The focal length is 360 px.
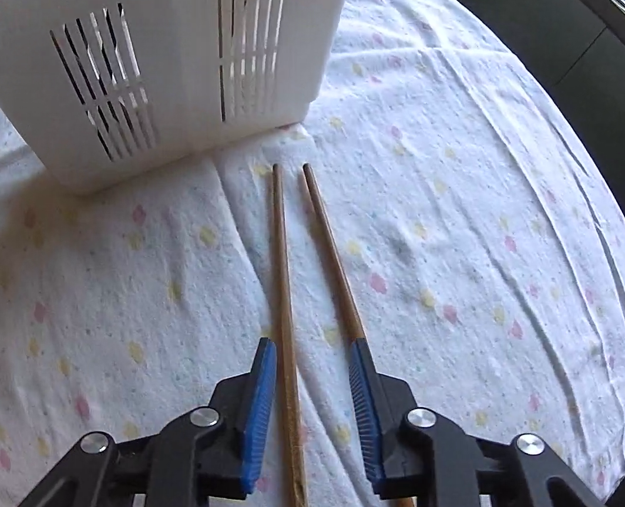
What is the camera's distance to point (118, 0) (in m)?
0.07

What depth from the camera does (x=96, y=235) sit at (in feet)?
0.48

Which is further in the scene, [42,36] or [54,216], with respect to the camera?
[54,216]

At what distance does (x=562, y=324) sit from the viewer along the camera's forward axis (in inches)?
6.74

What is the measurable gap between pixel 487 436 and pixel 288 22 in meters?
0.20

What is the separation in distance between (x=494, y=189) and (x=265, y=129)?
135 millimetres

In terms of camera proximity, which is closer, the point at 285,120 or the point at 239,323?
the point at 239,323

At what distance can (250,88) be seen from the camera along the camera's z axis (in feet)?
0.46

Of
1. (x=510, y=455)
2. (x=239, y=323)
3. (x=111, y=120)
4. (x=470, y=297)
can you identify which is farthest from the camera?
(x=470, y=297)

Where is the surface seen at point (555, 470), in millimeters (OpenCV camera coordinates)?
(51, 45, 52)

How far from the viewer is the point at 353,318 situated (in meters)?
0.15

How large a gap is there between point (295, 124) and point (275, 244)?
0.227 ft

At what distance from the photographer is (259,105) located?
15.4 cm

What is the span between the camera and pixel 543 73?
45.5cm

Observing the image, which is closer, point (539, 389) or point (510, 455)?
point (510, 455)

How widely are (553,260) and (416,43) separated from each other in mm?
183

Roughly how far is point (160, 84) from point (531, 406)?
0.23m

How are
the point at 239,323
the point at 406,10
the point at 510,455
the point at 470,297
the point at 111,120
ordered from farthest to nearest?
1. the point at 406,10
2. the point at 470,297
3. the point at 239,323
4. the point at 111,120
5. the point at 510,455

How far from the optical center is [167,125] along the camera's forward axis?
138 mm

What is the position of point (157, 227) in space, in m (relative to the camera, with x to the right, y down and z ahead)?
(-0.070, -0.012, 0.153)

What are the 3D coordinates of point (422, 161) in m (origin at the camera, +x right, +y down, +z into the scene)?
(0.061, -0.051, 0.191)

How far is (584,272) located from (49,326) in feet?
0.99

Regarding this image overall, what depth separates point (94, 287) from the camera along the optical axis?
140 millimetres
